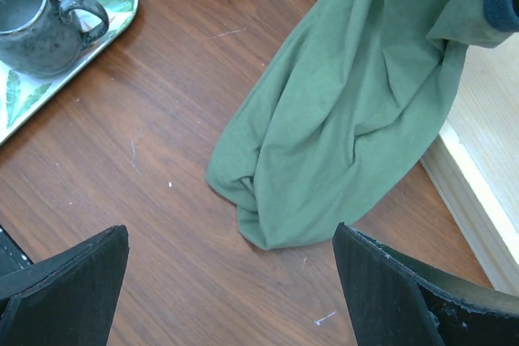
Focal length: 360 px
A stop to keep the grey cup from being dragged toward the gripper should go on which side of the grey cup, left or right, in the camera's view? Answer: Right.
Which way should a virtual pan shift the view, right or left, so that the grey cup drifts toward the centre? Answer: Left.
